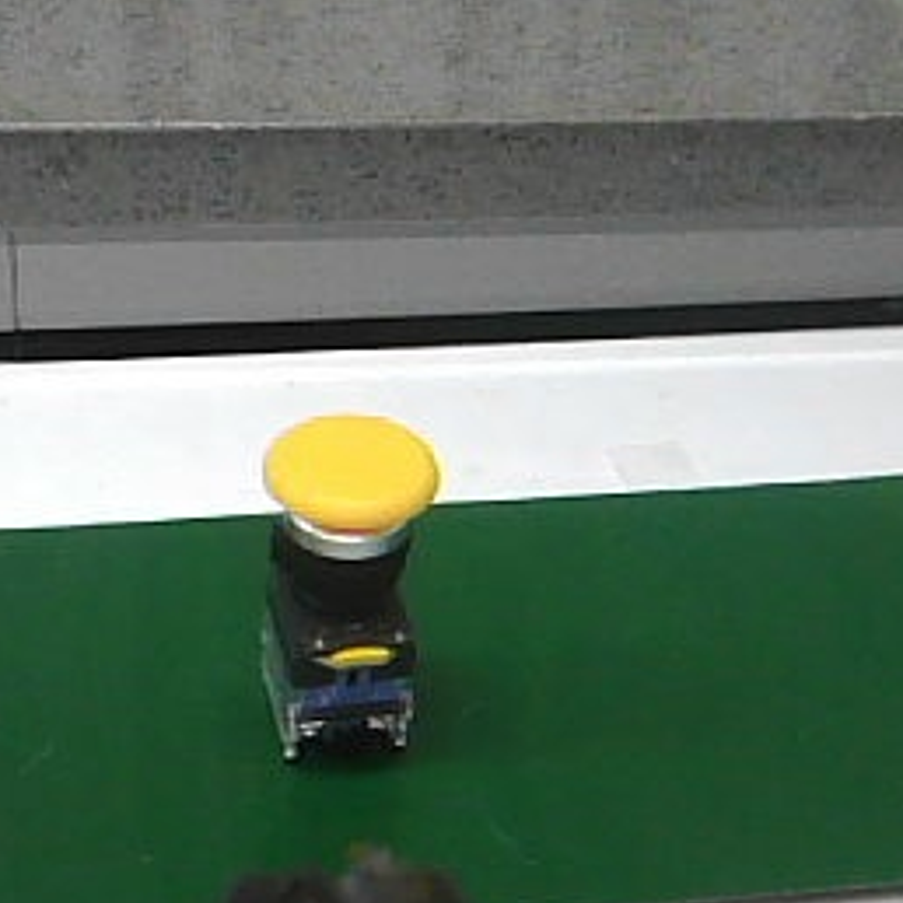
[request] With the gripper opened to 20mm, will the yellow button located at column 348, row 474 fit between the fingers?
[reply] Nope.
